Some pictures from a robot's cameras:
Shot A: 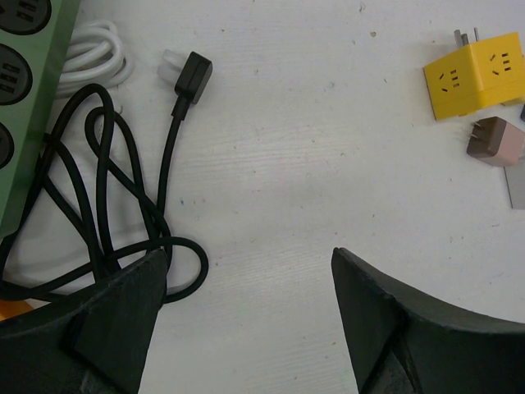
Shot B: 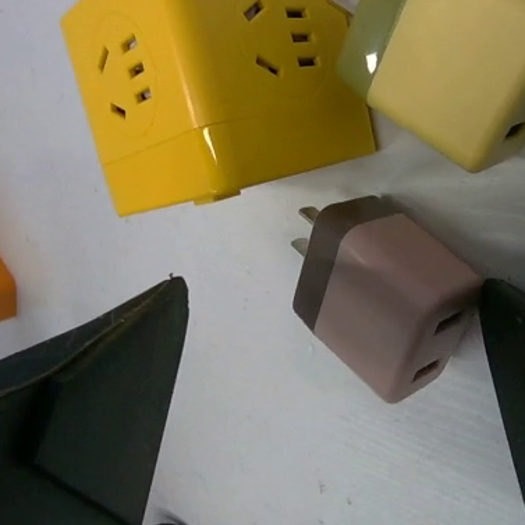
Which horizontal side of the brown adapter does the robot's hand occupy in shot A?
left

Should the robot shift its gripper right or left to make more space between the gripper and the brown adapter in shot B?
left

